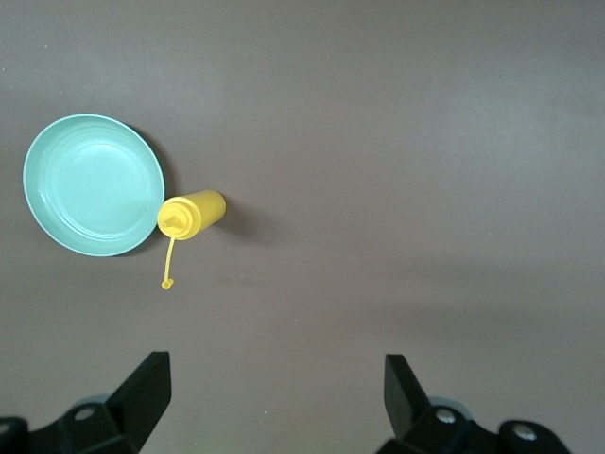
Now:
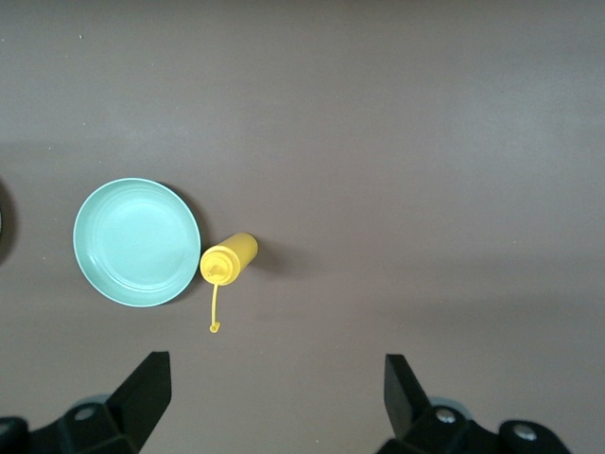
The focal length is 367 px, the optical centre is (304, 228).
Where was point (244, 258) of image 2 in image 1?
[208, 215]
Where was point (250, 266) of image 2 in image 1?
[215, 226]
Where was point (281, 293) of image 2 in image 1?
[245, 259]
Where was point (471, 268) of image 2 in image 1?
[442, 255]
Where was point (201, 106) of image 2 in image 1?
[181, 46]
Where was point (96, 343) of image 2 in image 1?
[41, 290]
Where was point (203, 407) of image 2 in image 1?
hidden
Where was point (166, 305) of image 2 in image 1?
[121, 257]
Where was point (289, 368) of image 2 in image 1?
[245, 337]
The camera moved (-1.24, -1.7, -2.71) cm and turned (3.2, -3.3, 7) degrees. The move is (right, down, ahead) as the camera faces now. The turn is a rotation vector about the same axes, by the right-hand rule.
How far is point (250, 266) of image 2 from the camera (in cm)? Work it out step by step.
In image 1: (215, 226)
Lens distortion: small
With the camera's turn undone = (215, 226) rotated by (-3.2, 3.3, -7) degrees = (239, 256)
Disparity in x = 239 − 250 = -11 px
Pixels from centre = 239 − 304 = -65 px
Depth = (focal length × move right − pixels from centre × move ahead) ÷ disparity = (367 × (-1.24) − (-65) × (-2.71)) ÷ (-11) = (-455.08 − 176.15) ÷ (-11) = -631.23 ÷ (-11) = 57.4 cm
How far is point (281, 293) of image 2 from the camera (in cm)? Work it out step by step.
In image 1: (245, 259)
Lens distortion: small
With the camera's turn undone = (245, 259) rotated by (-3.2, 3.3, -7) degrees = (272, 285)
Disparity in x = 272 − 281 = -9 px, too small to triangulate
Depth by eye ≈ 57.3 cm
